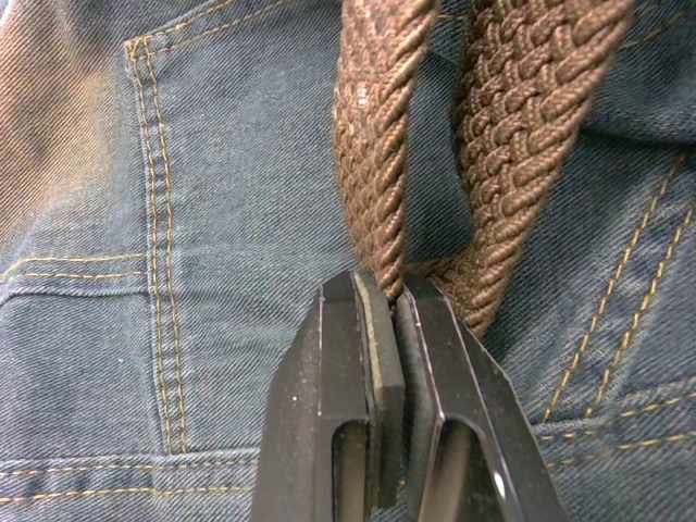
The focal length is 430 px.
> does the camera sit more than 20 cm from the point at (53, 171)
no
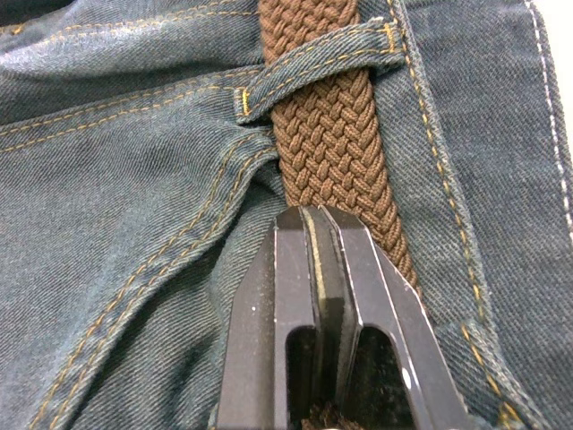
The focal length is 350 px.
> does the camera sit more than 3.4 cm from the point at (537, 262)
yes
